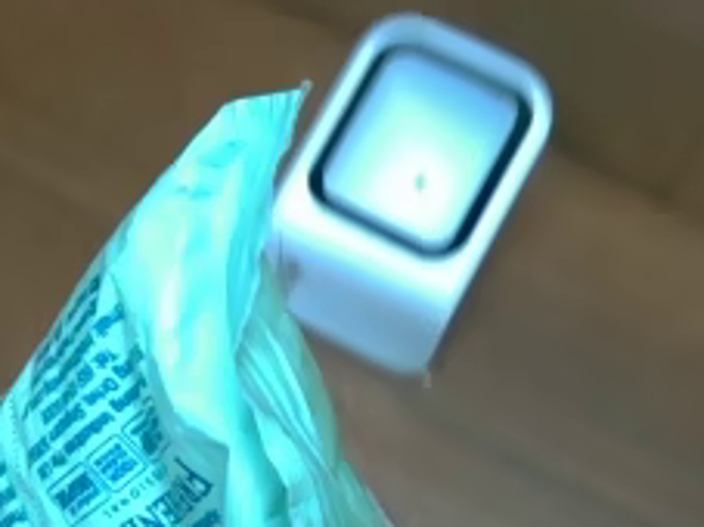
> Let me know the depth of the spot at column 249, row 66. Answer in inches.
About 21.4 inches.
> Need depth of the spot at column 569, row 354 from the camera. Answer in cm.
About 46.8 centimeters.
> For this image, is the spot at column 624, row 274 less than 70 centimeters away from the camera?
Yep.
